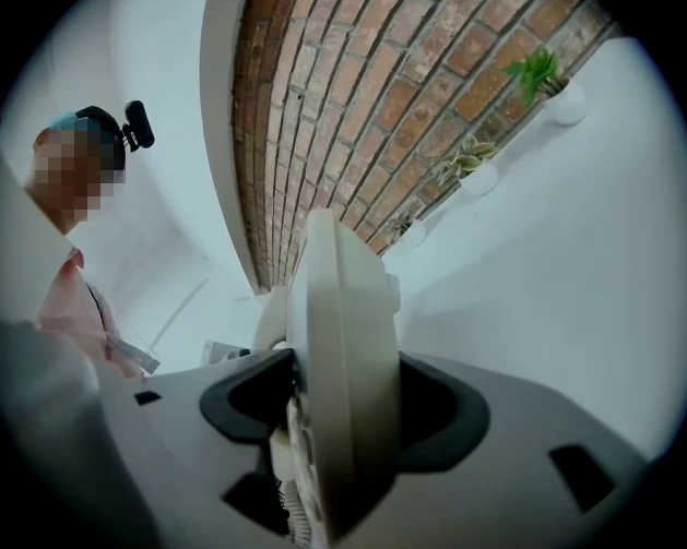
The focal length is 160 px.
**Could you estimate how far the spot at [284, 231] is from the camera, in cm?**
Seen from the camera, the spot at [284, 231] lies at a depth of 75.1 centimetres.

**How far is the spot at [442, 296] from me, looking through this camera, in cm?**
From the lens, the spot at [442, 296] is about 18.3 centimetres away.

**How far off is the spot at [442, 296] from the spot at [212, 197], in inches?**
The vector from the spot at [212, 197] to the spot at [442, 296] has a length of 32.9 inches.

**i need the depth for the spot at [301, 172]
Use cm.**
In this image, the depth of the spot at [301, 172] is roughly 45.2 centimetres.

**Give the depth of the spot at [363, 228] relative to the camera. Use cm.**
The camera is separated from the spot at [363, 228] by 51.2 centimetres.

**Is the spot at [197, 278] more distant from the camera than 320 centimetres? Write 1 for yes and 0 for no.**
0

